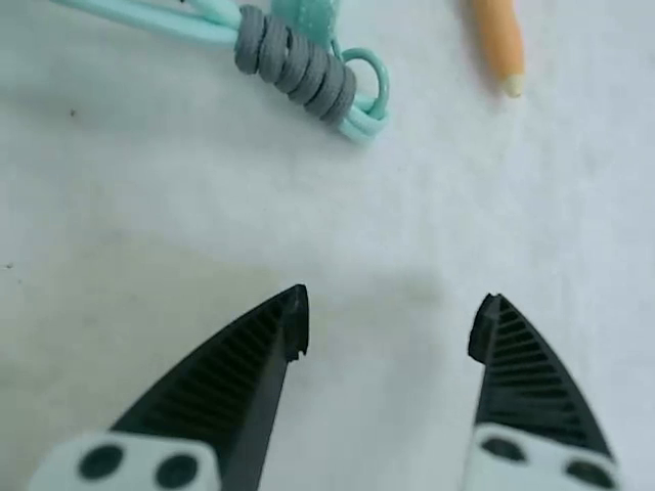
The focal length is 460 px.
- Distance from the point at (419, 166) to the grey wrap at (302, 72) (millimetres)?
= 58
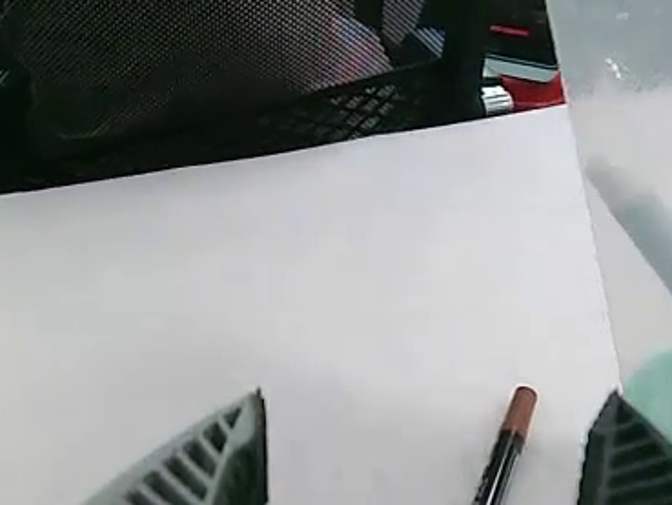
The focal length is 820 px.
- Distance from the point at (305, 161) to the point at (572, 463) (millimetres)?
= 256
